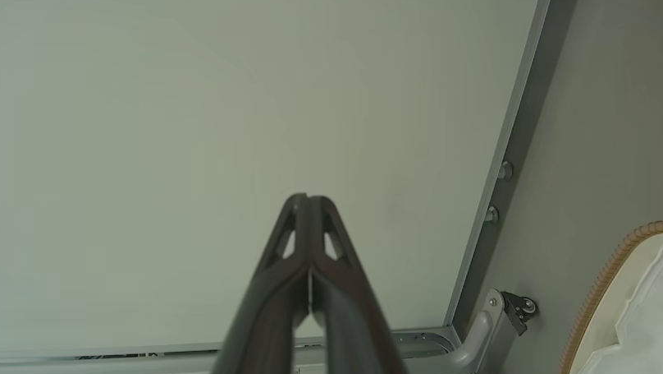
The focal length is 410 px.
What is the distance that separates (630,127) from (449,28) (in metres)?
0.280

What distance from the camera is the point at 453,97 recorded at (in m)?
0.677

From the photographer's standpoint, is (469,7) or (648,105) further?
(469,7)

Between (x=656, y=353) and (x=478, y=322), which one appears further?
(x=478, y=322)

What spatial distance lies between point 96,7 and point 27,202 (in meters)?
0.359

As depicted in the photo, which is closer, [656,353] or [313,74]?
[656,353]

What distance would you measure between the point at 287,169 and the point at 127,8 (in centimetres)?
34.7

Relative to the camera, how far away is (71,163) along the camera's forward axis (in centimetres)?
62.0

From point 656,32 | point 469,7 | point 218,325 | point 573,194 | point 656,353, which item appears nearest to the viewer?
point 656,353

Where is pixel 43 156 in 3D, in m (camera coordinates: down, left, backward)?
(-0.048, 0.463, -0.605)

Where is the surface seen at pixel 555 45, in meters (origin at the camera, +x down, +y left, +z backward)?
(-0.235, -0.371, -0.688)

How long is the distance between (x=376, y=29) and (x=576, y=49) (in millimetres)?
322

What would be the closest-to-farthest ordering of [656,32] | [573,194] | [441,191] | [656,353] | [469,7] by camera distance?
1. [656,353]
2. [656,32]
3. [469,7]
4. [573,194]
5. [441,191]

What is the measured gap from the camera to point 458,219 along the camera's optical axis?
2.674 ft

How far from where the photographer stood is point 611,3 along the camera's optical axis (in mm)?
580

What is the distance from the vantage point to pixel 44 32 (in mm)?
518

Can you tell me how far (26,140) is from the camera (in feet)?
1.923

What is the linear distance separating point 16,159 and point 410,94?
649 millimetres

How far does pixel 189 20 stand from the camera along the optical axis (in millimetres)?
549

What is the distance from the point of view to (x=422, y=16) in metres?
0.600

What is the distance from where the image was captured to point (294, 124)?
0.657 m

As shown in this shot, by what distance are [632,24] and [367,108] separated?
370 millimetres

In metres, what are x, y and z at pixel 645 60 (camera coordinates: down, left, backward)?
(-0.164, -0.405, -0.538)
